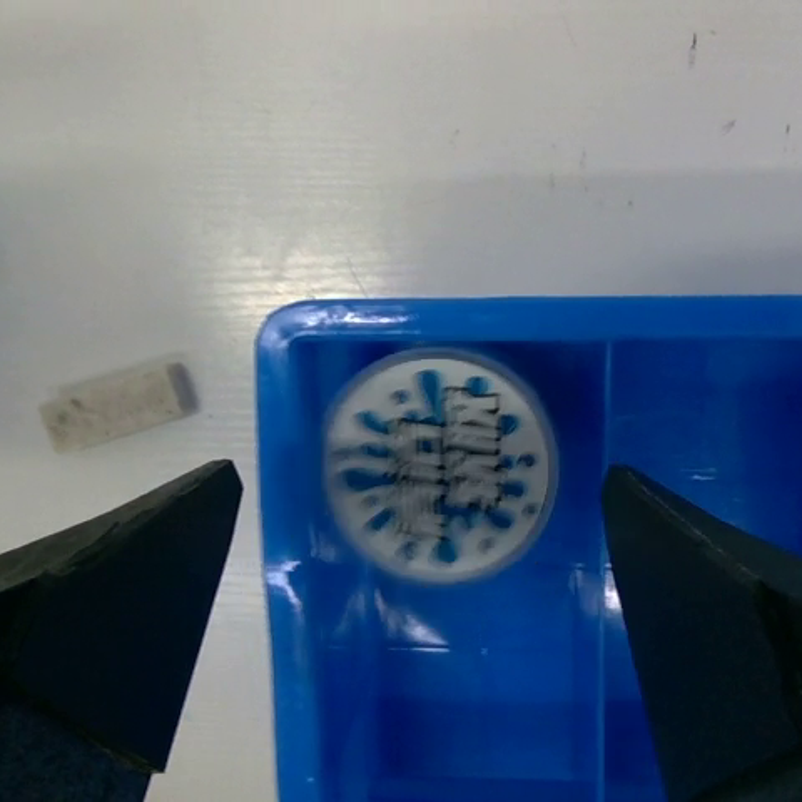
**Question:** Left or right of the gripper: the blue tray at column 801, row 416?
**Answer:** right

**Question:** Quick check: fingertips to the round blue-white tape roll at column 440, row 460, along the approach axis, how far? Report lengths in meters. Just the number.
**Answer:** 0.017

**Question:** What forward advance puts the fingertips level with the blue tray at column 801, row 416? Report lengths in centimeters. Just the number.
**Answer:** 6.4

